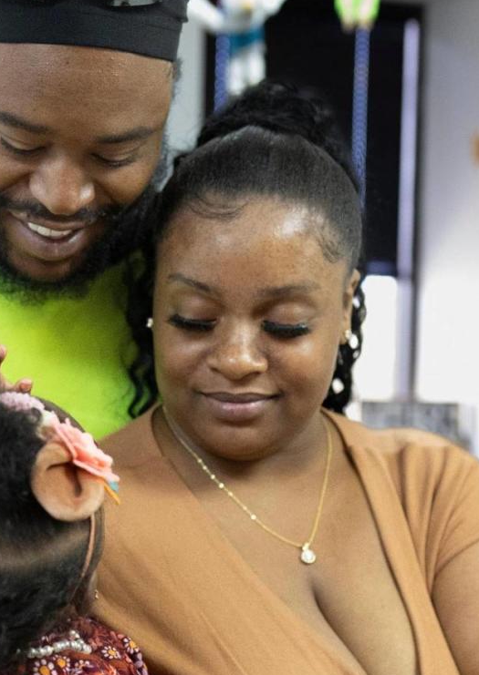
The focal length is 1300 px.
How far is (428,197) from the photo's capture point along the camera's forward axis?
703 cm

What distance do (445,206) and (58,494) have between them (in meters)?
6.05

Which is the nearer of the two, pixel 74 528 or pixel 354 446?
pixel 74 528

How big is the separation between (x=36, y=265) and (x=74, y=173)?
11 centimetres

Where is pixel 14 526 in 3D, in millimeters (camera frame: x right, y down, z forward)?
(-180, 152, 1027)

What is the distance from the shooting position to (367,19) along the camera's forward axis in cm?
517

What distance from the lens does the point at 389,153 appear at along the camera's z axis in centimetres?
707

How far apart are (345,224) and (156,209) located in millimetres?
204

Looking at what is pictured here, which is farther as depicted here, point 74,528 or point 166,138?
point 166,138

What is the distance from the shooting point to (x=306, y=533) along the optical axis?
1373mm

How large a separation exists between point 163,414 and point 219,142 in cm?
30

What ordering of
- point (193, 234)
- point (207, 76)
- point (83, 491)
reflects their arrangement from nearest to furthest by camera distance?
point (83, 491) → point (193, 234) → point (207, 76)

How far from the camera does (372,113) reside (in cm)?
701

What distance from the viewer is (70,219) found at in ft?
4.33

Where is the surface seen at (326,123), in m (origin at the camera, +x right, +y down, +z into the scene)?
(0.10, -0.25, 1.54)

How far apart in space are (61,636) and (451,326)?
5.89m

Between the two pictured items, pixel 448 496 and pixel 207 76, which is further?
pixel 207 76

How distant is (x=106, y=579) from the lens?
1.26 metres

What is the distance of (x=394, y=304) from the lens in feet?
23.2

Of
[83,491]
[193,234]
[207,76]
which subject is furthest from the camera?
[207,76]

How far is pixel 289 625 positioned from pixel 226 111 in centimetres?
62

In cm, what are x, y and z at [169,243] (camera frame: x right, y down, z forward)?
(-7, -10, 135)

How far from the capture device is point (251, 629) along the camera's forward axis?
126 centimetres
